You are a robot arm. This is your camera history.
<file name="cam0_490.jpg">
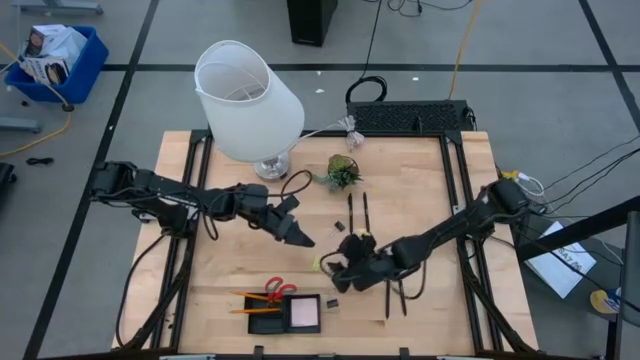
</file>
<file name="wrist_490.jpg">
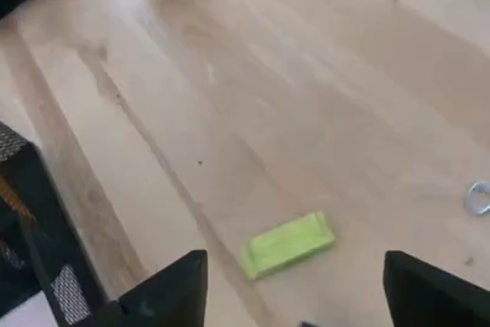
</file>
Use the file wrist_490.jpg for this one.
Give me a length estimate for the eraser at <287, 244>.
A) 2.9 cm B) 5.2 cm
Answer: B
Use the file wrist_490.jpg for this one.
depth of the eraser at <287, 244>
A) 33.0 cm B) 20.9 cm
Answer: B
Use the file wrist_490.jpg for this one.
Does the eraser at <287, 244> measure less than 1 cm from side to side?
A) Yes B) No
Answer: B
